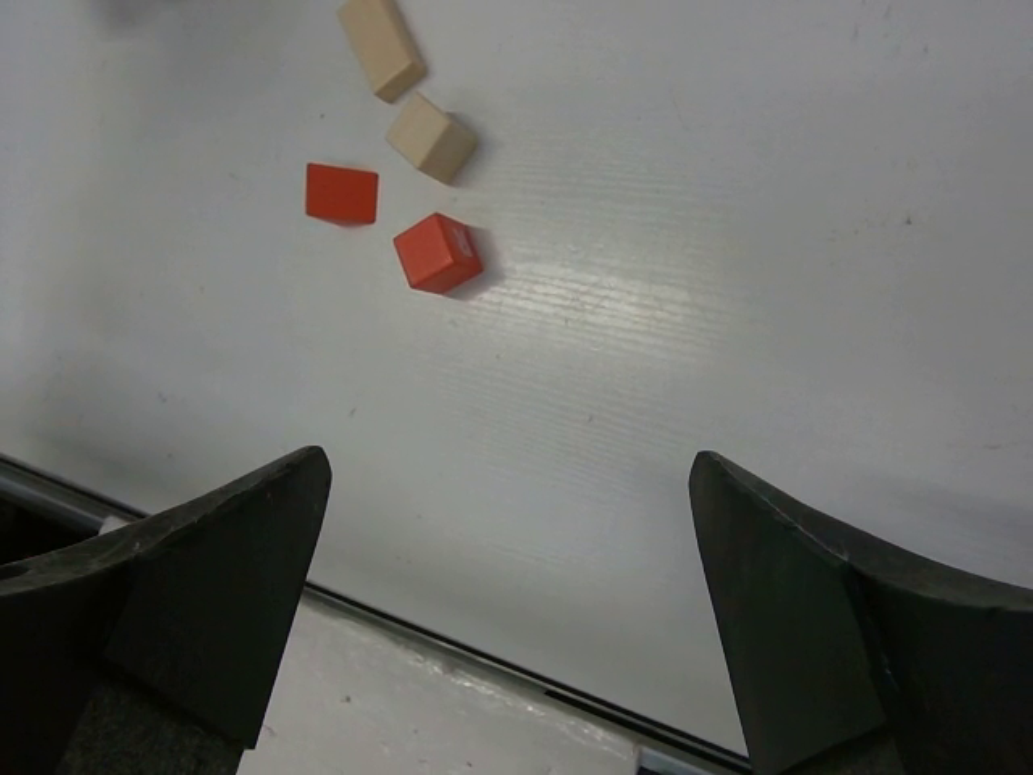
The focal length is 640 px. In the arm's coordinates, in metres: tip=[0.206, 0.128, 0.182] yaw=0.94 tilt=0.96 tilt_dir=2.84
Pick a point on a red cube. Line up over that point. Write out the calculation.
Red cube: at (439, 257)
Where the gripper would land: (666, 429)
Gap right in the picture ~ -0.104 m
Gap up in the picture ~ 0.084 m
Picture right, in the arm's axes = (cos(yaw), sin(yaw)) = (cos(0.94), sin(0.94)) = (0.590, 0.808)
Picture up, in the arm's axes = (-sin(yaw), cos(yaw)) = (-0.808, 0.590)
Move = gap right * picture right + gap up * picture up = -0.104 * (0.590, 0.808) + 0.084 * (-0.808, 0.590) = (-0.129, -0.034) m
Goal = tip + move = (0.206, 0.128) + (-0.129, -0.034) = (0.077, 0.094) m
Length of the move = sqrt((-0.129)**2 + (-0.034)**2) = 0.133 m
Already lined up (within 0.02 m)? 0.133 >= 0.02, so no
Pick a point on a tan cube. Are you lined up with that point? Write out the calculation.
Tan cube: at (425, 133)
Where the gripper would land: (666, 429)
Gap right in the picture ~ -0.112 m
Gap up in the picture ~ 0.147 m
Picture right, in the arm's axes = (cos(yaw), sin(yaw)) = (cos(0.94), sin(0.94)) = (0.590, 0.808)
Picture up, in the arm's axes = (-sin(yaw), cos(yaw)) = (-0.808, 0.590)
Move = gap right * picture right + gap up * picture up = -0.112 * (0.590, 0.808) + 0.147 * (-0.808, 0.590) = (-0.185, -0.004) m
Goal = tip + move = (0.206, 0.128) + (-0.185, -0.004) = (0.021, 0.124) m
Length of the move = sqrt((-0.185)**2 + (-0.004)**2) = 0.185 m
Lined up (within 0.02 m)? 0.185 >= 0.02, so no
